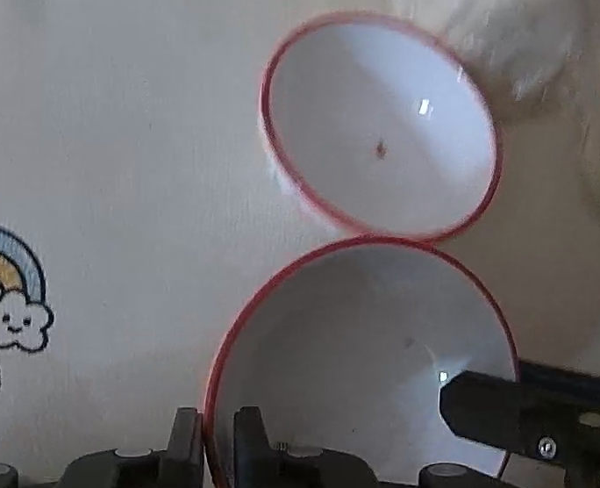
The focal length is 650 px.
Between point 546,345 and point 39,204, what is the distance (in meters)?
0.205

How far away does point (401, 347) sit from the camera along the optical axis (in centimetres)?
17.7

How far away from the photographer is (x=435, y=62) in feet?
0.793

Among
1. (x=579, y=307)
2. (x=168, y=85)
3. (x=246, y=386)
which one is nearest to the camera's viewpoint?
(x=246, y=386)

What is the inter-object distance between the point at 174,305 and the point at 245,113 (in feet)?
0.265

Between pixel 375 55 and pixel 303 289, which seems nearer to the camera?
pixel 303 289

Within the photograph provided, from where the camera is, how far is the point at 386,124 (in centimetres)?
25.6

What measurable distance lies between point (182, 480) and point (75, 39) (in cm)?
19.2

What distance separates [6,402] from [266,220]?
0.362 feet

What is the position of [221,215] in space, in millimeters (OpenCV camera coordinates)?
(-28, -10, 232)

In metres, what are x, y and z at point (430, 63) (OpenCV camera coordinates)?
(0.051, -0.069, 0.242)

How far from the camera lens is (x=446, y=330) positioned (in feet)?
0.579

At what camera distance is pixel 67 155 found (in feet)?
0.723

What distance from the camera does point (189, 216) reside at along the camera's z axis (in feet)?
0.748

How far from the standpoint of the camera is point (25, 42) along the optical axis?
229 mm

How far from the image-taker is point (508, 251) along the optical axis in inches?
10.48

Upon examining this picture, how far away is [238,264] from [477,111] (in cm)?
10.7

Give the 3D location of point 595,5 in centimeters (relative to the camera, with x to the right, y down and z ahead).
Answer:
(11.7, -9.2, 22.6)

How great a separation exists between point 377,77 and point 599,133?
0.342 feet

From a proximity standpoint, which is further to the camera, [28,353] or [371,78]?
[371,78]

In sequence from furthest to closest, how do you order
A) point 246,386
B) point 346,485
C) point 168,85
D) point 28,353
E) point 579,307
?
1. point 579,307
2. point 168,85
3. point 28,353
4. point 246,386
5. point 346,485

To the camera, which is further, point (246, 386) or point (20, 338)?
point (20, 338)

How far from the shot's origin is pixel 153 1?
25.2 centimetres
